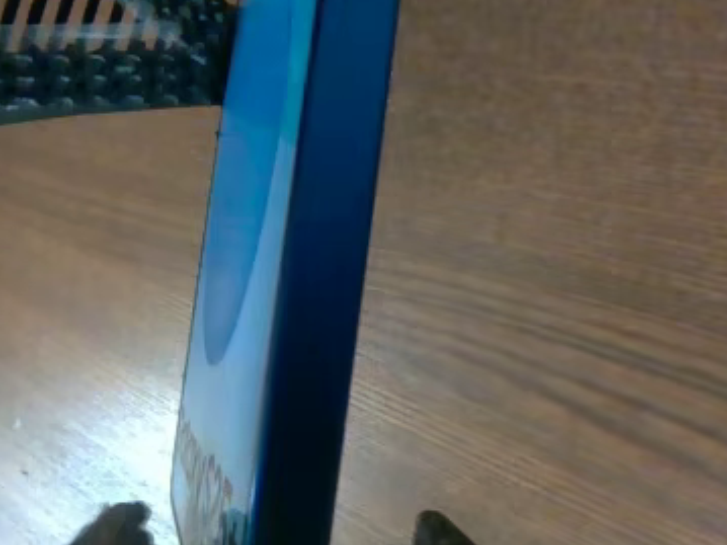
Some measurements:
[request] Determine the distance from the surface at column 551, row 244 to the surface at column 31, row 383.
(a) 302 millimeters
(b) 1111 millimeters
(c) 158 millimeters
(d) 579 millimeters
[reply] a
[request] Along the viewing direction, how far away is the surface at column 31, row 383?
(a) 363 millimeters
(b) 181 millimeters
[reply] a
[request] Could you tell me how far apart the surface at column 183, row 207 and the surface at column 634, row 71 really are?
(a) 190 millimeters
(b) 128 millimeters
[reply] a
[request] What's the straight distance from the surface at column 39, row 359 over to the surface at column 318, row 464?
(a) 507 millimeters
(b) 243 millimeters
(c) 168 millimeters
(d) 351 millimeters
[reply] d
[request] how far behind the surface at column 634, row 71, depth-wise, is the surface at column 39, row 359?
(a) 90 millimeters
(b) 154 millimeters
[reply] b
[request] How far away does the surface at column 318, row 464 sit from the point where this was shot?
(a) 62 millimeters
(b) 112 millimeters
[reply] a
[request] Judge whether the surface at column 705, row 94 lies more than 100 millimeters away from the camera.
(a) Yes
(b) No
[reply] a
